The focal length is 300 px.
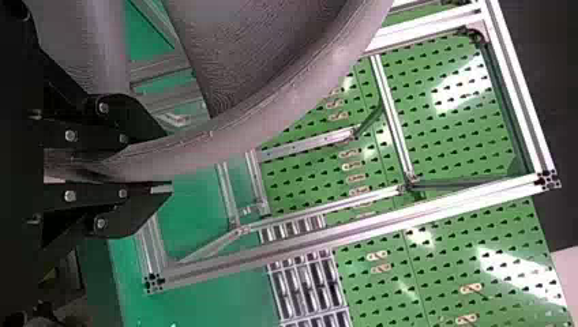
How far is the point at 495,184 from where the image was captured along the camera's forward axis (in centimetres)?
29.9

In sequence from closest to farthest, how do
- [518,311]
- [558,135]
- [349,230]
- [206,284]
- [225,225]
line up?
1. [349,230]
2. [206,284]
3. [225,225]
4. [518,311]
5. [558,135]

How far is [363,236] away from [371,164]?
0.868 m

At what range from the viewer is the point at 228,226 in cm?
67.1

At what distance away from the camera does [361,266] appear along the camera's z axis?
110.5cm

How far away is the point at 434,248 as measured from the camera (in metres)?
1.100

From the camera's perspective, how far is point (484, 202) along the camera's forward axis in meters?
0.296

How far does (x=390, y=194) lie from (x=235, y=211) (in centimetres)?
36.4

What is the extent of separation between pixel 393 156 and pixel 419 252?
37.7 centimetres

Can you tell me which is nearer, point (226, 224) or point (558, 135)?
point (226, 224)

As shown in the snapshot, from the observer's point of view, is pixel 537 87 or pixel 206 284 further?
pixel 537 87

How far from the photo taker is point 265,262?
0.303 metres

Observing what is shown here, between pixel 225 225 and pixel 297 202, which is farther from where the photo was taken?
pixel 297 202

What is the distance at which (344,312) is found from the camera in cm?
93.9

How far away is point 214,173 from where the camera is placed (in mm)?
689

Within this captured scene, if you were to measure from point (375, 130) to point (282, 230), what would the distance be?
0.531 metres

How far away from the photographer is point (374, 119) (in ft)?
2.696

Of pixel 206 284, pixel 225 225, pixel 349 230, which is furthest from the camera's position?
pixel 225 225

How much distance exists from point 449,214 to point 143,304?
1.055ft

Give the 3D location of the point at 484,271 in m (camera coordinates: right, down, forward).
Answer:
(0.724, 0.394, 1.086)

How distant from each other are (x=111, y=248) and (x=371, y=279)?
3.330 ft

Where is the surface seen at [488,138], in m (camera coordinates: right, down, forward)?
(0.764, -0.108, 1.125)

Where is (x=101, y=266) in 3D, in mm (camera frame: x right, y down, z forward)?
(-174, 92, 268)
